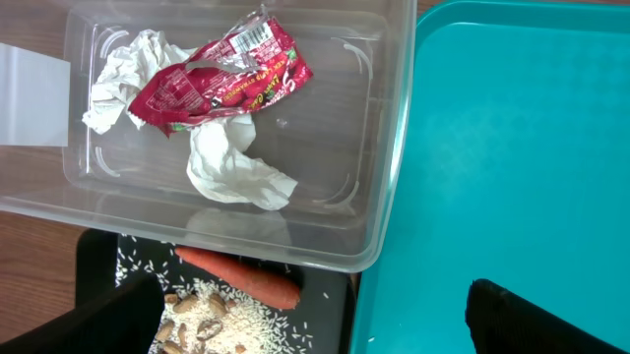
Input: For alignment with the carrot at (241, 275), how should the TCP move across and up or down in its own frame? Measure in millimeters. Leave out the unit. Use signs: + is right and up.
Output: [-69, -142]
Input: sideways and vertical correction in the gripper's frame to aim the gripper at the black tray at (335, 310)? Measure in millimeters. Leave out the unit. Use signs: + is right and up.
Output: [19, -179]
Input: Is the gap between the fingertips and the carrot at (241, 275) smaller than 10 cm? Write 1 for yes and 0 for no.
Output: 0
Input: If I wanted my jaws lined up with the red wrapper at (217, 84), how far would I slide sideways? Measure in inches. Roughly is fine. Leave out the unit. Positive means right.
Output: -3
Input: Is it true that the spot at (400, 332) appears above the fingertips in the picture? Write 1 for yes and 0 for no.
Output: 0
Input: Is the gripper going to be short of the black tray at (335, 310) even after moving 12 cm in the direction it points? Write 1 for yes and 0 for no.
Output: 1
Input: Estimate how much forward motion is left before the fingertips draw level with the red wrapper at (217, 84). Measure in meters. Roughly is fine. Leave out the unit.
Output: 0.20
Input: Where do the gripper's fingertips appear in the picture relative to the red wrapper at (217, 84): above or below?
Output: below
